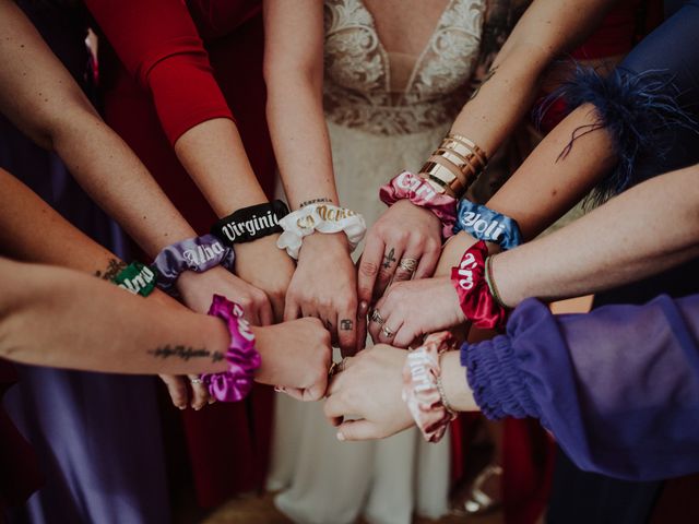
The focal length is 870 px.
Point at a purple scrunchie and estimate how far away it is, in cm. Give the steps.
Location: (234, 355)
Endpoints: (233, 302), (234, 401)
Size in the image = sqrt((234 - 233)^2 + (401 - 302)^2) = 99 px
Real size ≈ 9.1 cm
Distance from the camera = focal length * real size / size in the image = 870 * 9.1 / 99 = 80.0 cm
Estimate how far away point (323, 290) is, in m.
0.91
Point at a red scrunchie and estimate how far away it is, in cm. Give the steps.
Location: (476, 289)
Endpoints: (466, 250), (488, 329)
Size in the image = sqrt((488 - 466)^2 + (329 - 250)^2) = 82 px
Real size ≈ 8.1 cm
Distance from the camera = focal length * real size / size in the image = 870 * 8.1 / 82 = 85.9 cm
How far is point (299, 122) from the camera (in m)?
0.98
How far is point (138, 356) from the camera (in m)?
0.75
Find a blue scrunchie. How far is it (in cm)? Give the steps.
Location: (487, 225)
Endpoints: (457, 211), (521, 240)
Size in the image = sqrt((521 - 457)^2 + (240 - 211)^2) = 70 px
Real size ≈ 7.5 cm
Distance from the camera = focal length * real size / size in the image = 870 * 7.5 / 70 = 93.2 cm
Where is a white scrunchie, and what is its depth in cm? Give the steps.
Location: (319, 224)
Endpoints: (282, 233), (363, 219)
Size in the image = sqrt((363 - 282)^2 + (233 - 219)^2) = 82 px
Real size ≈ 8.9 cm
Distance from the camera = focal length * real size / size in the image = 870 * 8.9 / 82 = 94.4 cm
